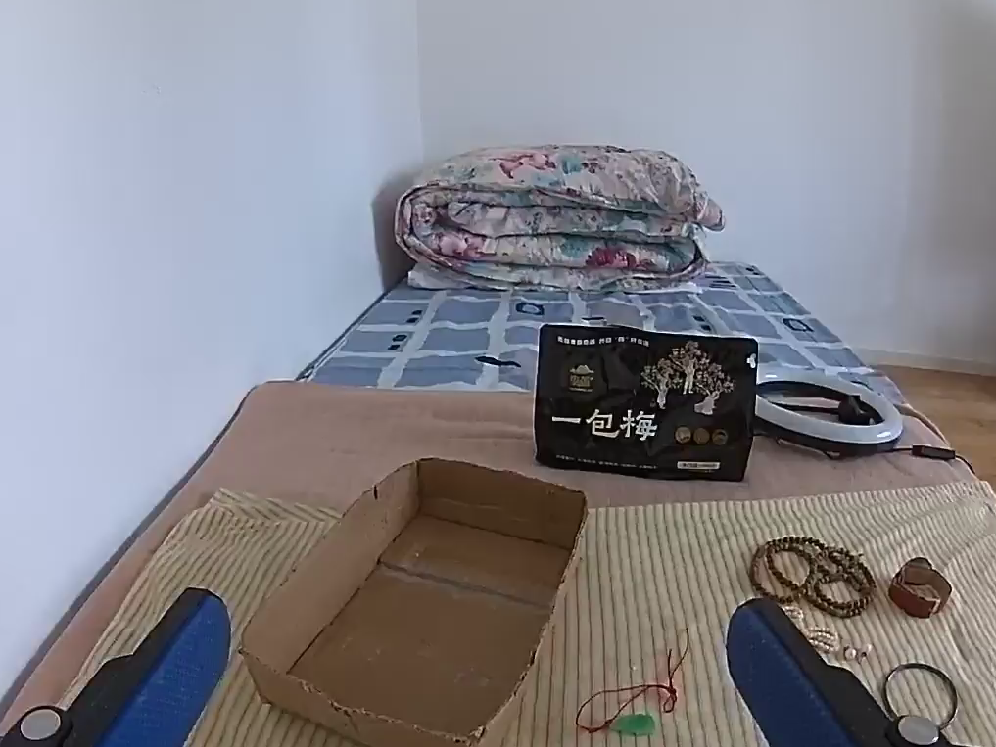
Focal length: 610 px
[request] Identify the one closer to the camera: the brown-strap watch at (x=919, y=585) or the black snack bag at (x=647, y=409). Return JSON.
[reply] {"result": "brown-strap watch"}
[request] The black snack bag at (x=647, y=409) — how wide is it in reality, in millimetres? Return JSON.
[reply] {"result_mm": 153}
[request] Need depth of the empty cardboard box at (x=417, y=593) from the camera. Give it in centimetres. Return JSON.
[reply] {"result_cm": 46.7}
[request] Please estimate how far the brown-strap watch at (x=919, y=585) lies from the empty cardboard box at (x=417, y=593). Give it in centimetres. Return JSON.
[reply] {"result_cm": 45.4}
